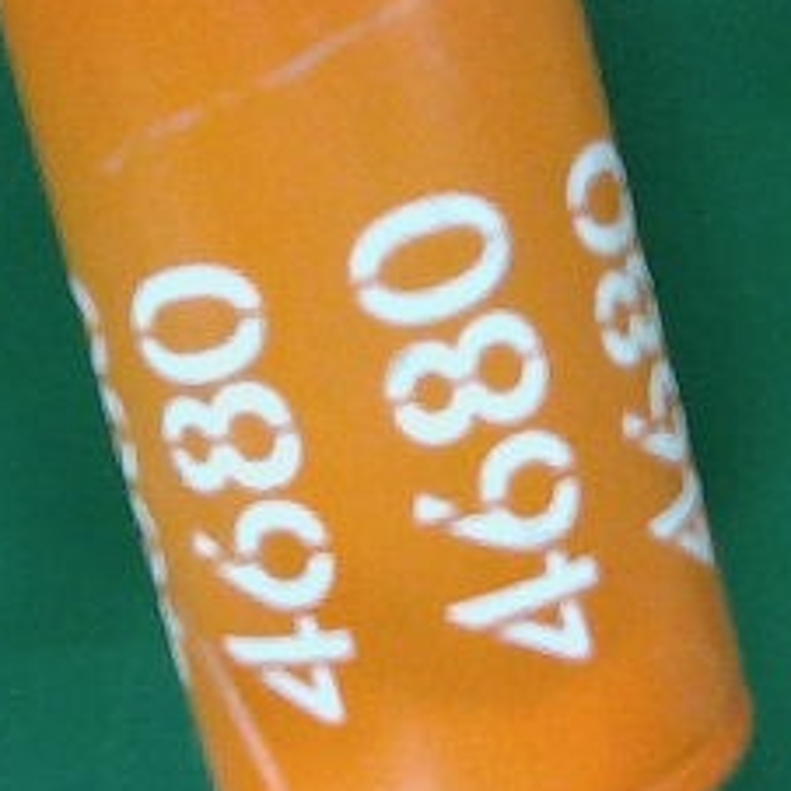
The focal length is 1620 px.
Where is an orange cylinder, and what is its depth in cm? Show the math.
Pixel: (358, 316)
Edge pixels: (105, 416), (647, 273)
Size in the image = √((647 - 105)² + (416 - 273)²) = 561 px
True size ≈ 4.5 cm
Distance = focal length × true size / size in the image = 1620 × 4.5 / 561 = 13.0 cm
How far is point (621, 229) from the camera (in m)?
0.13
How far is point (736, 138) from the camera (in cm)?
15.2
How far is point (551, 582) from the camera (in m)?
0.12
